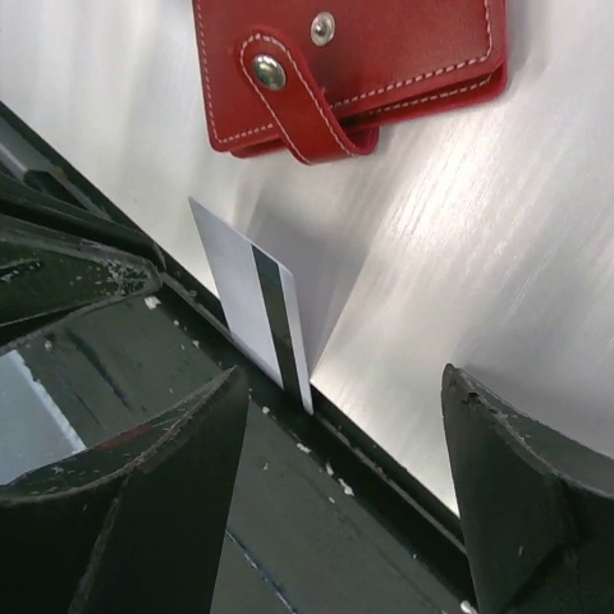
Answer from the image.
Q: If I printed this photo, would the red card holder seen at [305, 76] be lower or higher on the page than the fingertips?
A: Higher.
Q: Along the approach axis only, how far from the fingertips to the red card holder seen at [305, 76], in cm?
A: 4.8 cm.
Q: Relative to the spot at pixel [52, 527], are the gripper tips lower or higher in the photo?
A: Higher.
